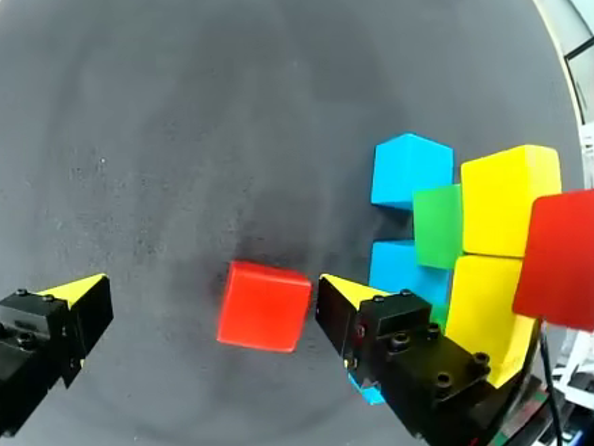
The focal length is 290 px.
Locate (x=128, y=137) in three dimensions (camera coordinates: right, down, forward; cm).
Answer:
(-7.9, -4.0, 11.5)

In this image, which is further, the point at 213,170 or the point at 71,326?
the point at 213,170

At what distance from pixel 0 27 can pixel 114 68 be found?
13.1cm

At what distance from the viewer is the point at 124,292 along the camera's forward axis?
0.116 meters

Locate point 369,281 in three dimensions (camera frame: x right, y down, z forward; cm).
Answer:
(3.8, 3.0, 14.3)

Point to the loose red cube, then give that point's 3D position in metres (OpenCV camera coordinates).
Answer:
(265, 308), at (-0.010, 0.031, 0.102)

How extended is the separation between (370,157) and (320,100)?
0.127 feet

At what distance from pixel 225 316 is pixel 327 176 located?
7.9cm

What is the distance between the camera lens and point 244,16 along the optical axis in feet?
0.416

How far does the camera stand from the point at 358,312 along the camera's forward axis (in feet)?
0.258

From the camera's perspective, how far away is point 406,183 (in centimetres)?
11.6

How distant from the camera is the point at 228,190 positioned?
4.99 inches

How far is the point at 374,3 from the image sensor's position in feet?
0.483

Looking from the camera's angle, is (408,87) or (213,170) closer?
(213,170)

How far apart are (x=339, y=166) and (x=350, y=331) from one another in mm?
83

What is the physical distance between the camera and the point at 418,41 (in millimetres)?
154

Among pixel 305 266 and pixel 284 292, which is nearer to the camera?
pixel 284 292

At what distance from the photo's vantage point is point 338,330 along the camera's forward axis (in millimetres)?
91
